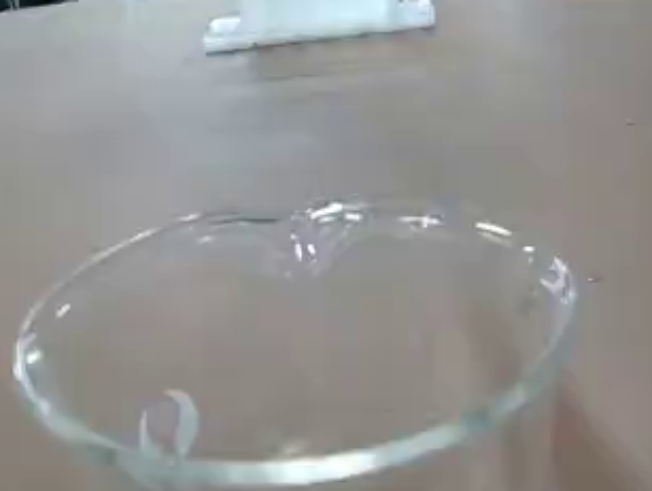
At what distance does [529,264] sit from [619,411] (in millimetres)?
102

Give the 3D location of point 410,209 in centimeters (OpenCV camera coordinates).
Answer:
(4.1, -1.7, 39.4)

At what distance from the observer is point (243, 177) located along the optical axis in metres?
0.476

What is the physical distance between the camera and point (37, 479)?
9.90 inches

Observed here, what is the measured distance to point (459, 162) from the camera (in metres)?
0.446

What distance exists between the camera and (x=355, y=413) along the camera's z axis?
0.204m

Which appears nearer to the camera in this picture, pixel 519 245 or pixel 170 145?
pixel 519 245

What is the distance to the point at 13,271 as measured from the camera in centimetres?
40.1

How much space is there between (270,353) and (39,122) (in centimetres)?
52.3

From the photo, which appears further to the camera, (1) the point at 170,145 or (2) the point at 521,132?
(1) the point at 170,145

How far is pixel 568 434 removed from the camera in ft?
0.752

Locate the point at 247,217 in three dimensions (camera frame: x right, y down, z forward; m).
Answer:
(-0.038, -0.013, 0.419)

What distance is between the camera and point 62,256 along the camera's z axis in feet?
1.339

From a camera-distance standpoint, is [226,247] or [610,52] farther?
[610,52]

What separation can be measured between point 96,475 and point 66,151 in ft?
1.478

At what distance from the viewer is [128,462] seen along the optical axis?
13.7 cm

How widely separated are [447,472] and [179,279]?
85 mm

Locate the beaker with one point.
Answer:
(298,466)
